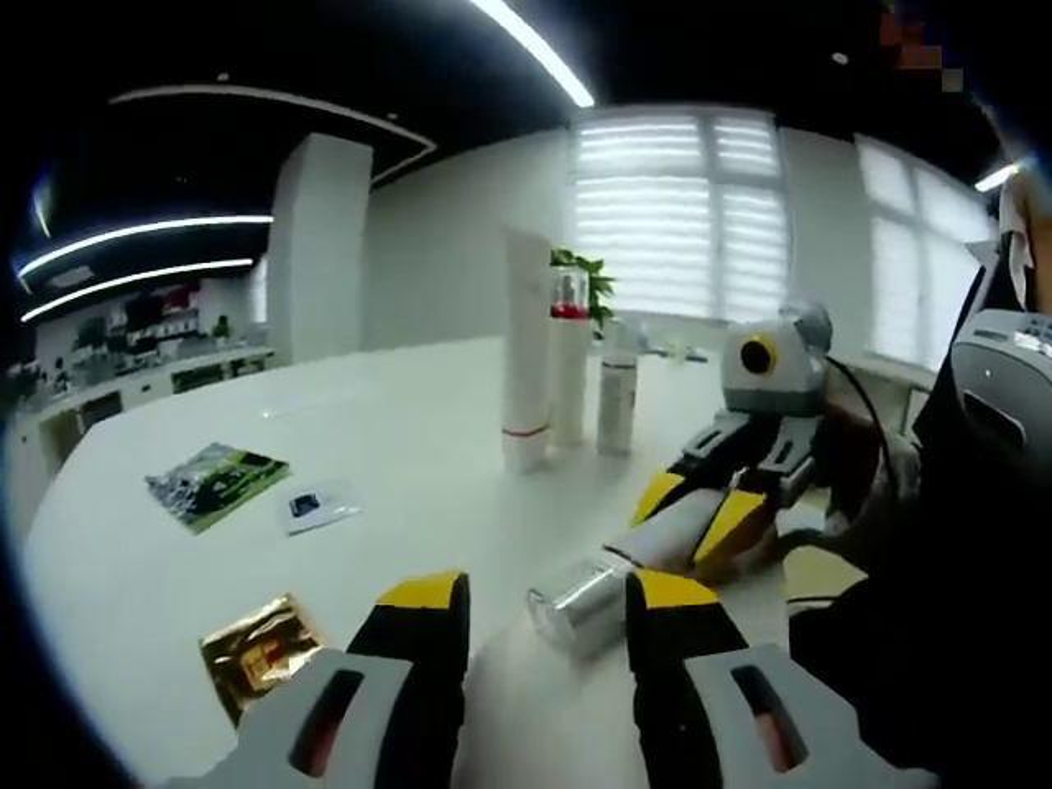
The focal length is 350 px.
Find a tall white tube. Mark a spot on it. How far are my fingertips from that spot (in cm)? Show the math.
Where the fingertips would meet: pixel (535, 550), depth: about 12.4 cm
Tall white tube: pixel (523, 419), depth: about 26.8 cm
Forward = object depth - fingertip depth = 26.8 - 12.4 = 14.4 cm
Right of the fingertips: about -1.2 cm
Down from the fingertips: about -4.7 cm
Straight-line distance = sqrt(forward^2 + right^2 + down^2) = sqrt(14.4^2 + (-1.2)^2 + (-4.7)^2) = 15.2 cm
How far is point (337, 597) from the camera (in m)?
0.134
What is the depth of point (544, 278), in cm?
25.5
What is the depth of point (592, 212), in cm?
234.5
